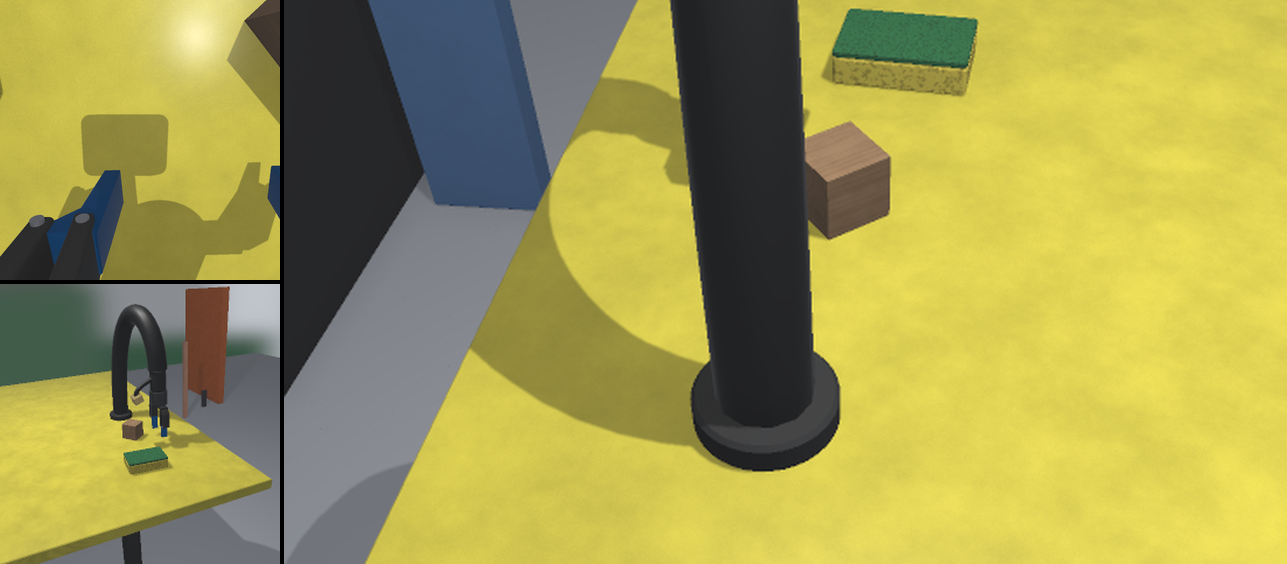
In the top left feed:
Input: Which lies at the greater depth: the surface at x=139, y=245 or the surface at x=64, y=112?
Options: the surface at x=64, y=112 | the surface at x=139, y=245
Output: the surface at x=139, y=245
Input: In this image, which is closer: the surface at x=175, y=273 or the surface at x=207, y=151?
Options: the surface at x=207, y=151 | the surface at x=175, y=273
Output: the surface at x=207, y=151
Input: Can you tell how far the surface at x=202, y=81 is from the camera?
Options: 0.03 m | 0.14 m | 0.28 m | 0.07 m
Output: 0.14 m
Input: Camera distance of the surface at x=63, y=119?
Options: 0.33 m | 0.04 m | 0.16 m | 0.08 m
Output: 0.16 m
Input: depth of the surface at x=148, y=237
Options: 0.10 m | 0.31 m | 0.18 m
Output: 0.18 m
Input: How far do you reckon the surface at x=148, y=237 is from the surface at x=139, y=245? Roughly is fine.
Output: 0.01 m
